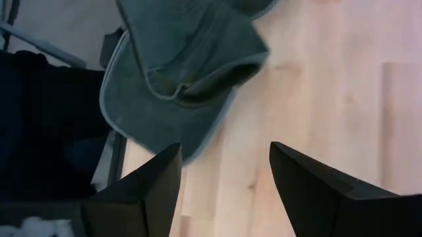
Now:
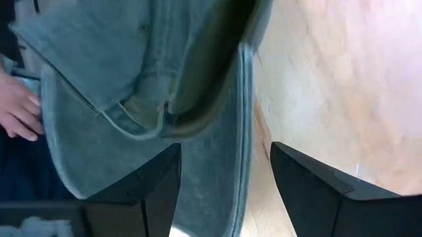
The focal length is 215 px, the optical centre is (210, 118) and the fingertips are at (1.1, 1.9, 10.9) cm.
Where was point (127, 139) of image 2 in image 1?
[150, 93]
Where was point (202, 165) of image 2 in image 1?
[187, 125]
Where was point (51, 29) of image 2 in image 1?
[140, 13]
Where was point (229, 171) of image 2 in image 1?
[202, 134]
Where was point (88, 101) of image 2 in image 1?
[139, 62]
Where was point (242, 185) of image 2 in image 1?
[207, 140]
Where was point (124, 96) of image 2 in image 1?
[158, 69]
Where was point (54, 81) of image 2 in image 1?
[126, 42]
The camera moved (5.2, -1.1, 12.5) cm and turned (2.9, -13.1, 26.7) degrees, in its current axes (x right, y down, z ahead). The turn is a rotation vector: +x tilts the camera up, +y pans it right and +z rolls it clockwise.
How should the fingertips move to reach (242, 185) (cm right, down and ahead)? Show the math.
Same point in image 1: (207, 140)
Lens distortion: small
Without the rotation = (207, 140) rotated by (-2.9, 13.1, -26.7) degrees = (269, 139)
Parallax in y = 139 − 185 = -46 px
Pixels from centre = 139 − 118 = 21 px
Depth = (focal length × move down − pixels from centre × move ahead) ÷ parallax = (215 × (-1.1) − 21 × 12.5) ÷ (-46) = (-236.5 − 262.5) ÷ (-46) = -499 ÷ (-46) = 10.8 cm
Right of the camera = (x − centre x) × depth ÷ focal length = (242 − 210) × 10.8 ÷ 215 = 1.6 cm
Down from the camera = (y − centre y) × depth ÷ focal length = (185 − 118) × 10.8 ÷ 215 = 3.4 cm
From the fingertips = (right, down, depth) − fingertips = (1.6, 3.4, 10.8) − (1.1, 1.9, 10.9) = (0.5, 1.5, -0.1) cm
Between the fingers? maybe
